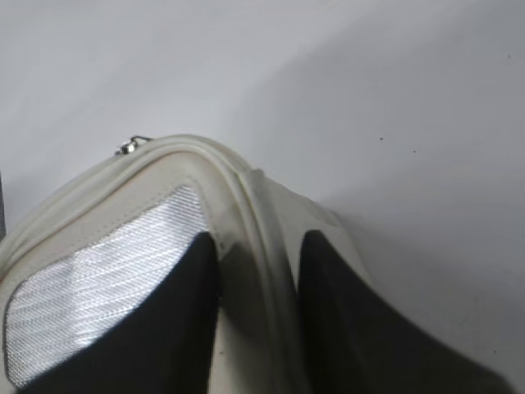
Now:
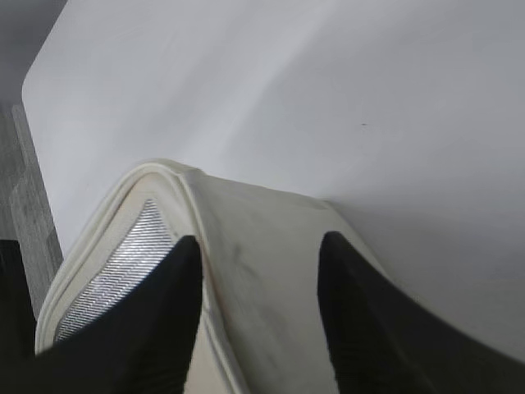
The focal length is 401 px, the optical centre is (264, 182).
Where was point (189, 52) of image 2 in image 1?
out of view
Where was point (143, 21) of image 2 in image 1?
out of view
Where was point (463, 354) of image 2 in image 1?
on the gripper
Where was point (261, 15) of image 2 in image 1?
out of view
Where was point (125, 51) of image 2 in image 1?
out of view
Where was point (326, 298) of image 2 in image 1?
on the gripper
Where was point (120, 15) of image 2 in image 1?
out of view
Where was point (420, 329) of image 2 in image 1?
on the gripper
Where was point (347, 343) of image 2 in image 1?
on the gripper
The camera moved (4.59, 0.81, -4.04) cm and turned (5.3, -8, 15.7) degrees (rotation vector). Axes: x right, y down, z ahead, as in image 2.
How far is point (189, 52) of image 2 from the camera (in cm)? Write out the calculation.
In image 1: out of view, so can't triangulate
Estimated depth ~ 36.0 cm
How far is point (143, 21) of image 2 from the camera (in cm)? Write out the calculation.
In image 1: out of view, so can't triangulate
Estimated depth ~ 41.2 cm
